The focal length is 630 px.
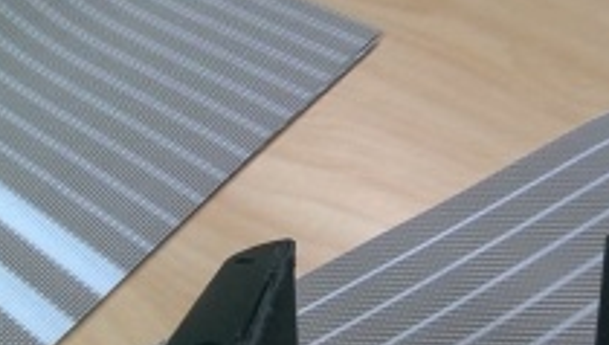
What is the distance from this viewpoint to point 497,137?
0.242 metres

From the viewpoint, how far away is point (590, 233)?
20.9 centimetres

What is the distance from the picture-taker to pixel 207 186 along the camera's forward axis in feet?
0.808

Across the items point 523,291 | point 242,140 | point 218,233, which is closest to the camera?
point 523,291

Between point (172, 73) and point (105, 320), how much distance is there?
0.116m

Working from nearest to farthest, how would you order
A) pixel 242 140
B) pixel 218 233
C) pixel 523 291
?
pixel 523 291
pixel 218 233
pixel 242 140

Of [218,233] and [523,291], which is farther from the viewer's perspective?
[218,233]

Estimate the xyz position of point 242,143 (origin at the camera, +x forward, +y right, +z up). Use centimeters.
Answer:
(25.7, -2.3, 1.1)

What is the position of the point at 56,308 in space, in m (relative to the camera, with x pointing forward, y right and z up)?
(0.222, -0.082, -0.047)

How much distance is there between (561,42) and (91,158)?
202 mm

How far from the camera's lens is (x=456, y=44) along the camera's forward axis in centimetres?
27.8

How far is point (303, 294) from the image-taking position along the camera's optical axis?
8.35 inches

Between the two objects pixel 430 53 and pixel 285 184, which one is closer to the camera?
pixel 285 184

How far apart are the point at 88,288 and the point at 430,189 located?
0.125 meters

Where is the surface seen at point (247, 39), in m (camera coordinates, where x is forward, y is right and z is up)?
(0.297, -0.024, 0.059)

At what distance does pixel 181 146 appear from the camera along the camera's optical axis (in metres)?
0.261

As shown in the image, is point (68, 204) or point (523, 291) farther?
point (68, 204)

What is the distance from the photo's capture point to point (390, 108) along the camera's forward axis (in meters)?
0.259

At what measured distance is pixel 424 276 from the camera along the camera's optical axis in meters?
0.209

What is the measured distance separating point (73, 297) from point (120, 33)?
13.6 centimetres

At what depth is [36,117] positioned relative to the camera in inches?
11.07

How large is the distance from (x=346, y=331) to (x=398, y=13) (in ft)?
0.525
